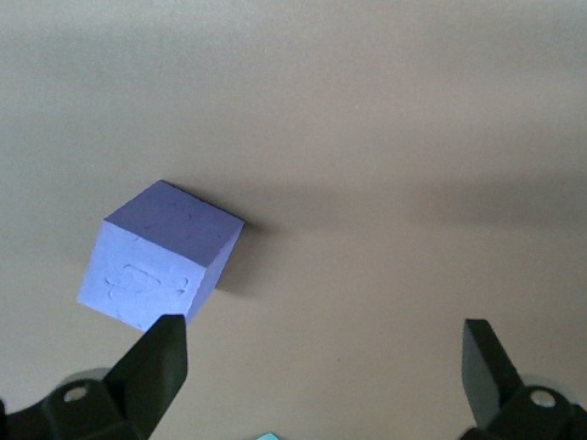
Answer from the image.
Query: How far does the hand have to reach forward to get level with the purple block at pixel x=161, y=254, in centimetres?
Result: 8.6
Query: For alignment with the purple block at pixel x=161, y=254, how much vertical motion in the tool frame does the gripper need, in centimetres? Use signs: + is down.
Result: -0.7
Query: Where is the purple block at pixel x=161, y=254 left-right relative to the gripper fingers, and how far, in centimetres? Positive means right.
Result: -9.3
